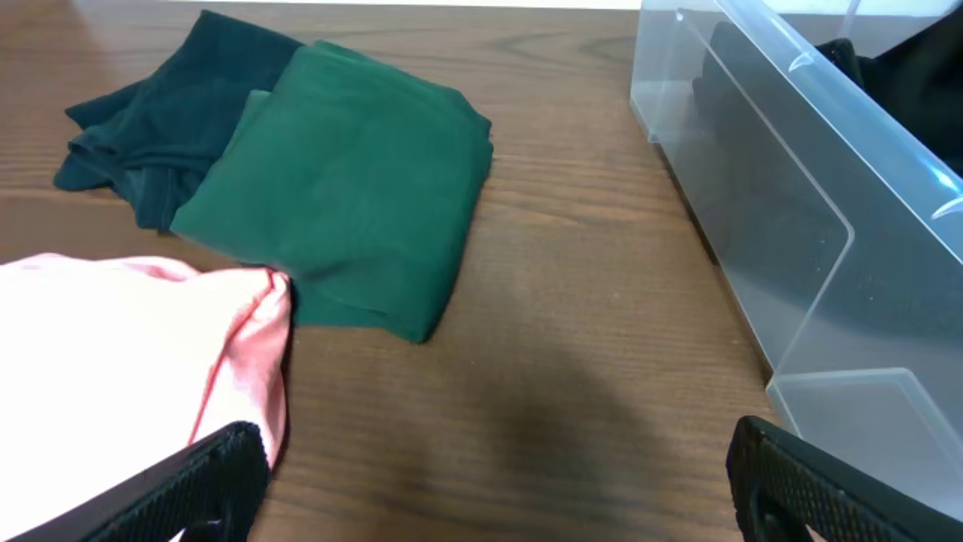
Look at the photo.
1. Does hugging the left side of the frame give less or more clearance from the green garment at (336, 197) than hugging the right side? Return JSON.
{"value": "less"}
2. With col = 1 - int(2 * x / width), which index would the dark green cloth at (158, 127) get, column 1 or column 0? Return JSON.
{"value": "column 1"}
